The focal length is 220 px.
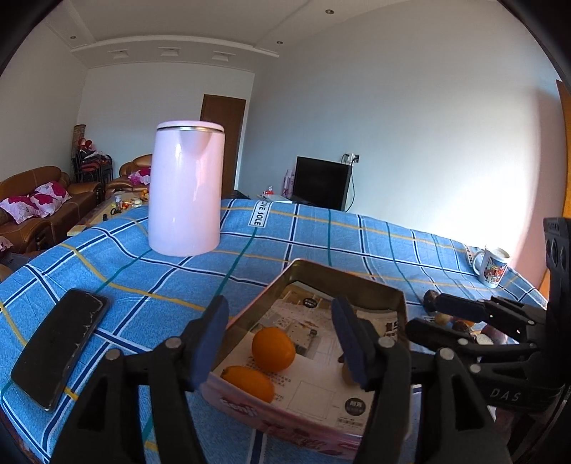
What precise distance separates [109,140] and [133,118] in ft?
1.94

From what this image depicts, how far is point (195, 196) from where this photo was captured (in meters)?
0.32

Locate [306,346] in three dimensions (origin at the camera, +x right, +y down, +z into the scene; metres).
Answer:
(0.027, 0.102, 0.201)

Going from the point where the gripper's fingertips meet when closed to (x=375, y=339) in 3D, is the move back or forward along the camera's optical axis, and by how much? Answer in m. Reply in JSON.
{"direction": "back", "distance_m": 0.053}

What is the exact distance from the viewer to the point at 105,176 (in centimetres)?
269.4

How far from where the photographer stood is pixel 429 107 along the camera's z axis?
1.01m

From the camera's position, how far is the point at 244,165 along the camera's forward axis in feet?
13.58

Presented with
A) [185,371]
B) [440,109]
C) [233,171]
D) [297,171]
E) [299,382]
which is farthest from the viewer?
[233,171]

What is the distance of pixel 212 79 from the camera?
3236 mm

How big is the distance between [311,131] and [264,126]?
138.7 cm

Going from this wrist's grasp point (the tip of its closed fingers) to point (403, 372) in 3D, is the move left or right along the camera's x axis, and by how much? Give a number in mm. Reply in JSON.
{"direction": "right", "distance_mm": 42}

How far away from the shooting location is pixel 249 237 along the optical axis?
1.436 feet

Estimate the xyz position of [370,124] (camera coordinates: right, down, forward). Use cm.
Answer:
(76.7, -100.8, 151.1)

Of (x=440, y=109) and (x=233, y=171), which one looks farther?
(x=233, y=171)

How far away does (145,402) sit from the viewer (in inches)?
4.29

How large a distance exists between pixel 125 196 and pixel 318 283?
7.674 feet

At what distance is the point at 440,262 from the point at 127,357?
0.61 meters

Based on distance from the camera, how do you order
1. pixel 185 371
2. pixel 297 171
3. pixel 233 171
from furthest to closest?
1. pixel 233 171
2. pixel 297 171
3. pixel 185 371

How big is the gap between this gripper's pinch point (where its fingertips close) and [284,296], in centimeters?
14.7

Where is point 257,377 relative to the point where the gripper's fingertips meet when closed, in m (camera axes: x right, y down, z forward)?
(-0.015, 0.055, -0.003)

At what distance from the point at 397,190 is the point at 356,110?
34.18 inches

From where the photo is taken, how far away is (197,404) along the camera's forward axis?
124 millimetres

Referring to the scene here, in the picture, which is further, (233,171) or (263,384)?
(233,171)

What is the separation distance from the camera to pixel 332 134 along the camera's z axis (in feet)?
6.38

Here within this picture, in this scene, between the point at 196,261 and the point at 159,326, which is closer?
the point at 159,326

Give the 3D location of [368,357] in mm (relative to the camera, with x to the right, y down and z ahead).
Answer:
(33, 42, 68)

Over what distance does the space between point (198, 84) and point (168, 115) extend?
84.8 cm
